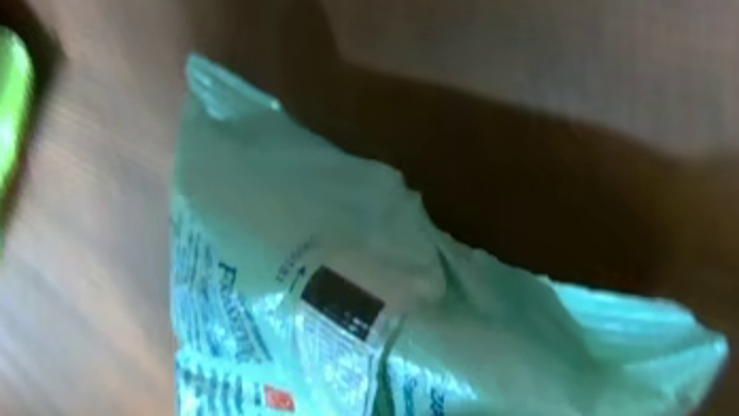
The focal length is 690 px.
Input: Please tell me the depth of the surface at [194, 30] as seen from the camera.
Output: Estimated at 12.2 centimeters.
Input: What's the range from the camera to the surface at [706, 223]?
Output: Depth: 7.3 centimeters.
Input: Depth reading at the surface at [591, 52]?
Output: The depth is 7.5 centimeters.
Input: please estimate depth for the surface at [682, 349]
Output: 7.3 centimeters from the camera.
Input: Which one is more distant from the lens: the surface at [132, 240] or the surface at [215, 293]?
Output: The farther one is the surface at [132, 240].
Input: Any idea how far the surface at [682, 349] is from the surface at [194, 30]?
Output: Around 9.3 centimeters, point to point.
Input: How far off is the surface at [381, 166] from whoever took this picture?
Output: 10.0 centimeters or so.
